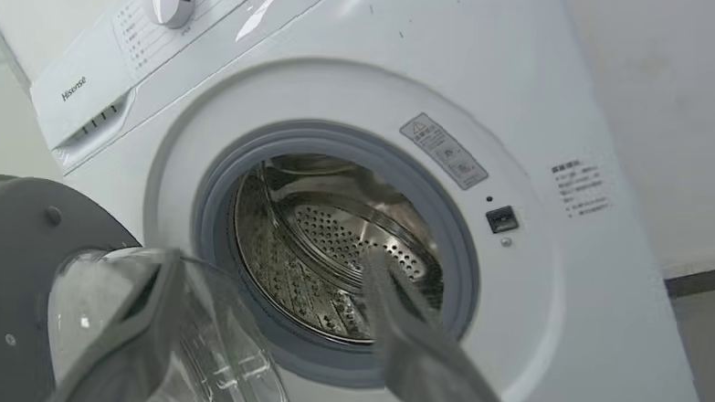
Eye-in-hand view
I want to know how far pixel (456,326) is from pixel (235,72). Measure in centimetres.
about 34.5 centimetres
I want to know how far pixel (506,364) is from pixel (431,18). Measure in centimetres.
about 34.5 centimetres
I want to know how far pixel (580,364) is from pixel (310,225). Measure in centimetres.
about 59.5 centimetres
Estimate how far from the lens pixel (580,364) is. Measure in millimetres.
about 453 millimetres
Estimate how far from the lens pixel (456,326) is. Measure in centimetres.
about 48.8 centimetres
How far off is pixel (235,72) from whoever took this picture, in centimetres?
about 44.8 centimetres
